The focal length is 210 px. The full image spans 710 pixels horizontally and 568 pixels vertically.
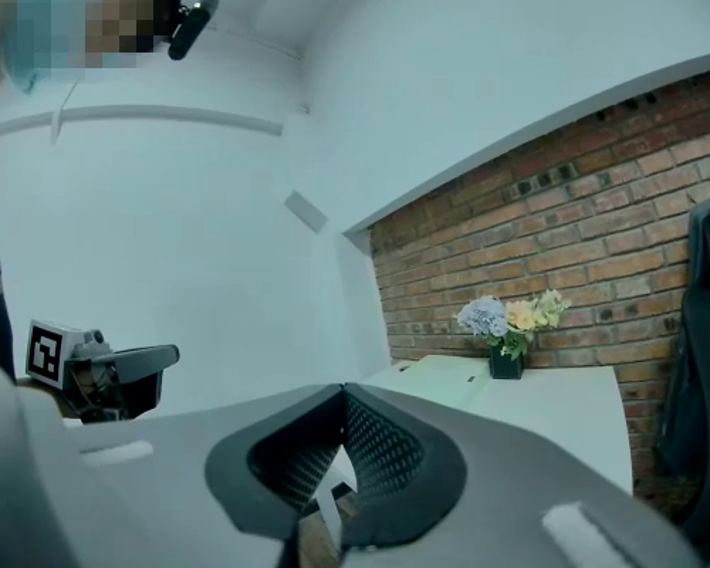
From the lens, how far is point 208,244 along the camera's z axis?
766mm

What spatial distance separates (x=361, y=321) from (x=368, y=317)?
0.05m

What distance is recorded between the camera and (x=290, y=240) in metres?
1.00

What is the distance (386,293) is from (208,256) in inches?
31.74

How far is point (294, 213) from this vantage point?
103.7 centimetres

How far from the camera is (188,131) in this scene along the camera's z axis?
0.75m

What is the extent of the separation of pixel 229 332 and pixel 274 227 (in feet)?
1.69

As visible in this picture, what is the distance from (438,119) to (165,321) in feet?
3.82

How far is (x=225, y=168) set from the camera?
849 mm

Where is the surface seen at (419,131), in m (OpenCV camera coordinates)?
(0.220, -0.510, 0.615)

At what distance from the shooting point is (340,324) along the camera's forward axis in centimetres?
97.5

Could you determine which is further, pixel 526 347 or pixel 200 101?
pixel 200 101

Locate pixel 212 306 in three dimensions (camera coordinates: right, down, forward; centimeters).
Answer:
(-55.2, 8.9, 73.9)

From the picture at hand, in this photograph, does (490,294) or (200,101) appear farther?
(200,101)

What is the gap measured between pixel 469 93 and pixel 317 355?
3.732 ft

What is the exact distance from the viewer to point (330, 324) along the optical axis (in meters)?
1.02

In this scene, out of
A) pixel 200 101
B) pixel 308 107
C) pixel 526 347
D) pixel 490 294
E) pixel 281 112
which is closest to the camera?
pixel 526 347

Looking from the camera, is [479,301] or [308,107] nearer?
[479,301]

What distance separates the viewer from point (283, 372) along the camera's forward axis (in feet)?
2.79

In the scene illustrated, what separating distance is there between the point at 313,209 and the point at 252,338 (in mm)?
641

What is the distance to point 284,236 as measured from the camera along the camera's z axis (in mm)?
985

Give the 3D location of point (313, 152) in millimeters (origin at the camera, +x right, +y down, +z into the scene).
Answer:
(-216, -687, 1005)

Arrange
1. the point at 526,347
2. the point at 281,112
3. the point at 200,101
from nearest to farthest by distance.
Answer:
the point at 526,347 < the point at 200,101 < the point at 281,112
